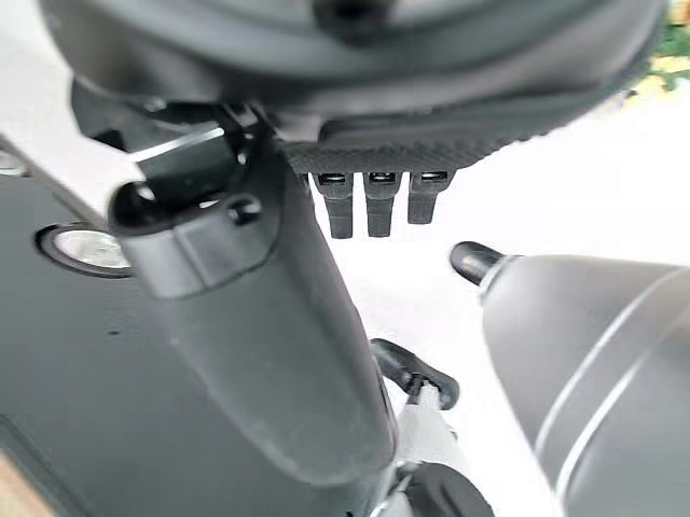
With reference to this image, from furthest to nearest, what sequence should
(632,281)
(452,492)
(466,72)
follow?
1. (452,492)
2. (632,281)
3. (466,72)

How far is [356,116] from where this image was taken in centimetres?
5.8

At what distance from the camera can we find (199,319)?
6.1cm

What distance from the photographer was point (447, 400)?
59.7cm

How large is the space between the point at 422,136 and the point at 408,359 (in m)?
0.595

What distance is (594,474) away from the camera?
11.7 cm

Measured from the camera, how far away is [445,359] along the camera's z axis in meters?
0.589

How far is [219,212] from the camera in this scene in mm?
53

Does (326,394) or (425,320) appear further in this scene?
(425,320)

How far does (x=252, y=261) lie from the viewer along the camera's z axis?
5.8 cm

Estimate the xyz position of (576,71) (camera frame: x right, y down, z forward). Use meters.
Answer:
(0.036, -0.031, 0.050)

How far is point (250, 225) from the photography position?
0.056 meters

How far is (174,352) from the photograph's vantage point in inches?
22.61

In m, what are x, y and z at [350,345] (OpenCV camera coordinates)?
(0.002, 0.019, 0.080)

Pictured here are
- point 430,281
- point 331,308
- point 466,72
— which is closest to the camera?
point 466,72

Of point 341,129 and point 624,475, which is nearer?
point 341,129

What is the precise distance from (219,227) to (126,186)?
24 millimetres

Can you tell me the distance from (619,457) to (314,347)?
0.122m

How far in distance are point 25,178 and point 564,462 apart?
114.9cm

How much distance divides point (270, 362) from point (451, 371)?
1.919 ft

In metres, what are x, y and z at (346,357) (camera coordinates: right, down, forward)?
(0.001, 0.022, 0.079)

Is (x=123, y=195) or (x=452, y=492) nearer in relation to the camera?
(x=123, y=195)

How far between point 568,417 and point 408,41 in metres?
0.157
